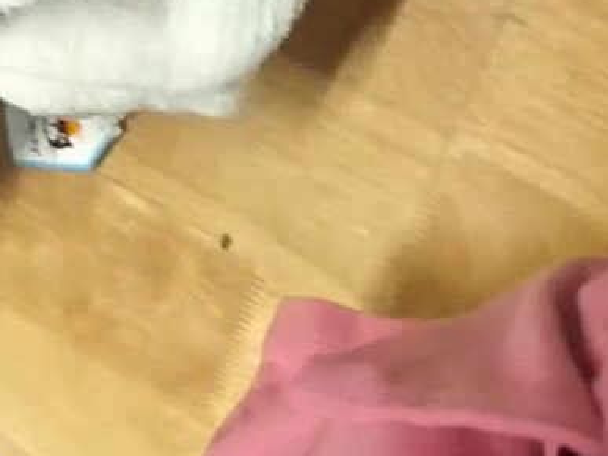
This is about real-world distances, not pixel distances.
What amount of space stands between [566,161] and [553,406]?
244 millimetres

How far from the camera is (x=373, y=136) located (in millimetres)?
413

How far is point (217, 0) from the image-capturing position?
0.344 metres

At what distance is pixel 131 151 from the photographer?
45.6 cm

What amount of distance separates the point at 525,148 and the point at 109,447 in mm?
225

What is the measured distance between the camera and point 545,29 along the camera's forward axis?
379 mm

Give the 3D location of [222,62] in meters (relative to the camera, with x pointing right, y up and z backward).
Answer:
(-0.023, 0.048, -0.353)

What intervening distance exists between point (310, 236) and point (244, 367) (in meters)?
0.063

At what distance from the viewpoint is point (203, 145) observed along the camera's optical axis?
44.2cm

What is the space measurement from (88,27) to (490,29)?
0.129 meters

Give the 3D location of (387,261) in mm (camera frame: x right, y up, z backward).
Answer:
(31, -13, -422)

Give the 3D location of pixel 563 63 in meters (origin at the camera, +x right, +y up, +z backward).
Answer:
(0.085, 0.054, -0.379)

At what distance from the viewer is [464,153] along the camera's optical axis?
0.400 meters

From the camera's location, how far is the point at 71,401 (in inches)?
19.60

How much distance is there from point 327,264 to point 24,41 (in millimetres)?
133

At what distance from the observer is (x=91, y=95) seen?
1.217 ft

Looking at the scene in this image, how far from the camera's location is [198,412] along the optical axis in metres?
0.472

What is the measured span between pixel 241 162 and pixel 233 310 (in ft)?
0.192
